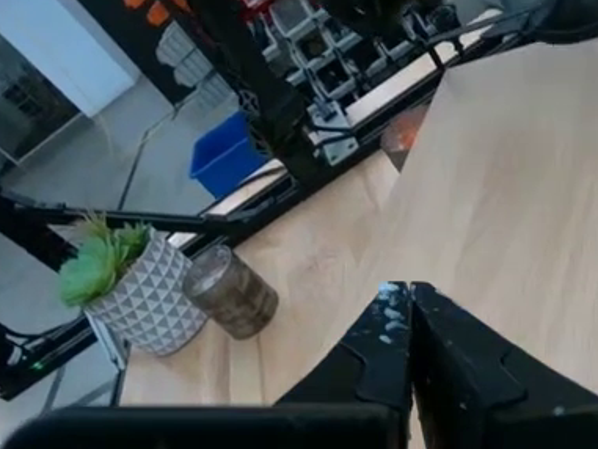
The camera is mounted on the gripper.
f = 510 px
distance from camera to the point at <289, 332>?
I'd estimate 58.9 centimetres.

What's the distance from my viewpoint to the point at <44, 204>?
It's 74.3 centimetres away.

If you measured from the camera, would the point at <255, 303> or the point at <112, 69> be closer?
The closer one is the point at <255, 303>.

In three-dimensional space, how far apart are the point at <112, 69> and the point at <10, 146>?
About 135.4 centimetres.

